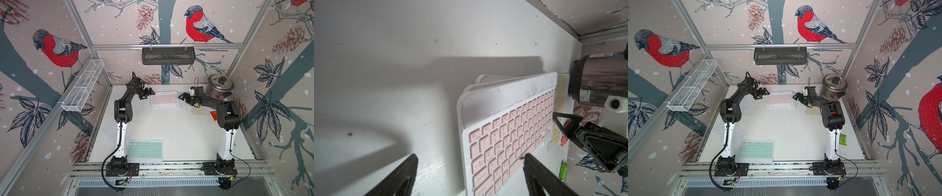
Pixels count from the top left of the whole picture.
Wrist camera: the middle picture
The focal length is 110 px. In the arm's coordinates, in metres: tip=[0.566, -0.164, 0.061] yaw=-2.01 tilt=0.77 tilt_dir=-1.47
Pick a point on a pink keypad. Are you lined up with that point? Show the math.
Pink keypad: at (509, 132)
Where the gripper would land if lowered straight down: (465, 154)
Gap right in the image ≈ 0.071 m
Gap up in the image ≈ 0.000 m
Image right, in the arm's axes = (cos(yaw), sin(yaw)) = (cos(-2.01), sin(-2.01)) = (-0.425, -0.905)
Image up, in the arm's axes = (-sin(yaw), cos(yaw)) = (0.905, -0.425)
Move = gap right * image right + gap up * image up = 0.071 * (-0.425, -0.905) + 0.000 * (0.905, -0.425) = (-0.030, -0.064) m
New position = tip + move = (0.566, -0.164) + (-0.030, -0.064) = (0.536, -0.228) m
Length of the move = sqrt((-0.030)^2 + (-0.064)^2) = 0.071 m
Lined up (within 0.02 m)? 0.071 >= 0.02, so no
